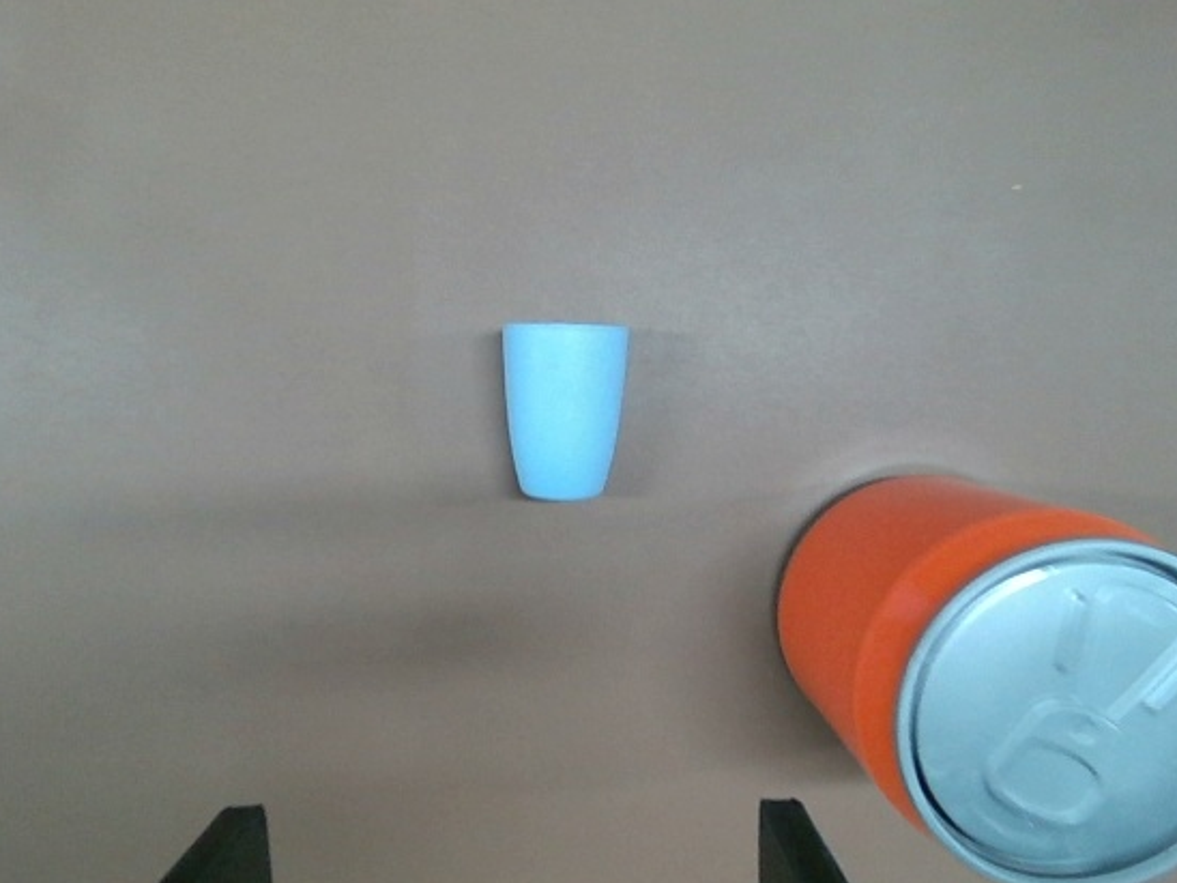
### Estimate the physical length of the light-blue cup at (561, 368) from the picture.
Somewhere around 4.2 in.

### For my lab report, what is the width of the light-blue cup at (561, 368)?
I'd put it at 2.6 in.

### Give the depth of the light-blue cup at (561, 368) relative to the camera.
The depth is 18.6 in.

